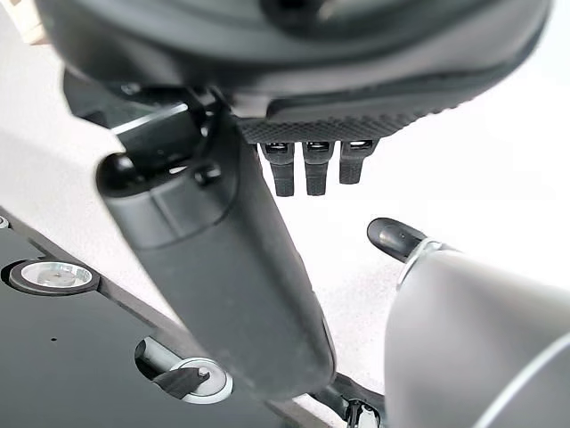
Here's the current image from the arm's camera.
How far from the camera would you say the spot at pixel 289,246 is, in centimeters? I'd say 7.2 cm.
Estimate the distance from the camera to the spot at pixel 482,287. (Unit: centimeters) Maybe 9.1 cm.
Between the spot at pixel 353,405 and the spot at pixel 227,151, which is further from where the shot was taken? The spot at pixel 353,405, I'd say.
